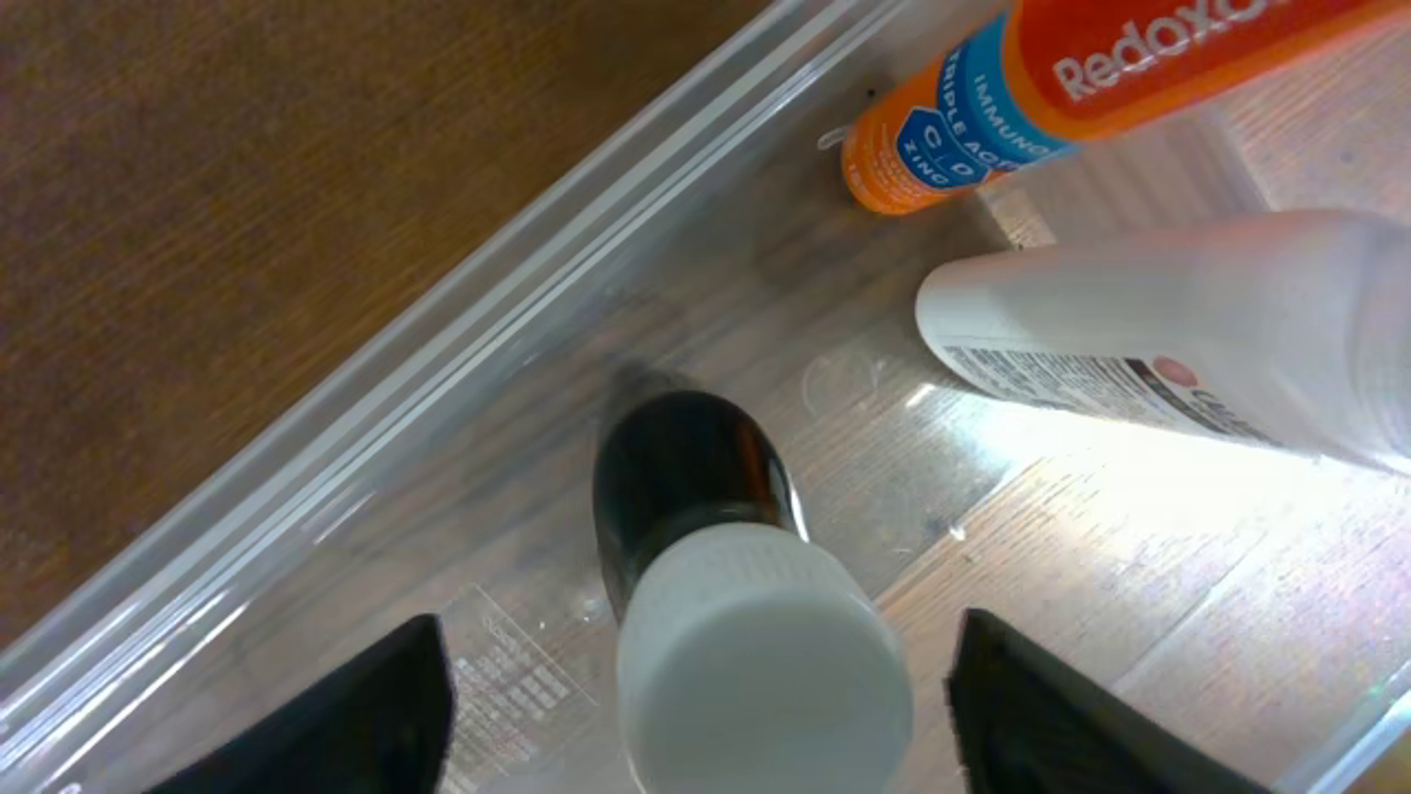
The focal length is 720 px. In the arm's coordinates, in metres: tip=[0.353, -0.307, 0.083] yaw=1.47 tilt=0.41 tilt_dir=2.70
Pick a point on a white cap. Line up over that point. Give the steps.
White cap: at (739, 629)
Going straight down, the gripper lands at: (701, 652)
Offset right in the image: about 0.001 m
Offset up in the image: about 0.011 m
Image right, in the arm's axes = (cos(yaw), sin(yaw)) = (cos(1.47), sin(1.47)) = (0.101, 0.995)
Image up, in the arm's axes = (-sin(yaw), cos(yaw)) = (-0.995, 0.101)
Move = offset right * image right + offset up * image up = 0.001 * (0.101, 0.995) + 0.011 * (-0.995, 0.101) = (-0.011, 0.002) m
Target = tip + move = (0.353, -0.307) + (-0.011, 0.002) = (0.342, -0.305) m
Distance to move = sqrt((-0.011)^2 + 0.002^2) = 0.011 m
Lined up before the move (within 0.02 m)? 0.011 < 0.02, so yes
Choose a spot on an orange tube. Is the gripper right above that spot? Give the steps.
Orange tube: at (1037, 91)
Going straight down, the gripper lands at: (701, 652)
Offset right in the image: about 0.055 m
Offset up in the image: about 0.081 m
Image right, in the arm's axes = (cos(yaw), sin(yaw)) = (cos(1.47), sin(1.47)) = (0.101, 0.995)
Image up, in the arm's axes = (-sin(yaw), cos(yaw)) = (-0.995, 0.101)
Move = offset right * image right + offset up * image up = 0.055 * (0.101, 0.995) + 0.081 * (-0.995, 0.101) = (-0.075, 0.063) m
Target = tip + move = (0.353, -0.307) + (-0.075, 0.063) = (0.278, -0.244) m
Distance to move = sqrt((-0.075)^2 + 0.063^2) = 0.098 m
Lined up (within 0.02 m)? 0.098 >= 0.02, so no
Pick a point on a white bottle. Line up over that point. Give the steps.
White bottle: at (1191, 331)
Going straight down, the gripper lands at: (701, 652)
Offset right in the image: about 0.074 m
Offset up in the image: about 0.043 m
Image right, in the arm's axes = (cos(yaw), sin(yaw)) = (cos(1.47), sin(1.47)) = (0.101, 0.995)
Image up, in the arm's axes = (-sin(yaw), cos(yaw)) = (-0.995, 0.101)
Move = offset right * image right + offset up * image up = 0.074 * (0.101, 0.995) + 0.043 * (-0.995, 0.101) = (-0.035, 0.078) m
Target = tip + move = (0.353, -0.307) + (-0.035, 0.078) = (0.318, -0.229) m
Distance to move = sqrt((-0.035)^2 + 0.078^2) = 0.085 m
Lined up before the move (within 0.02 m)? 0.085 >= 0.02, so no
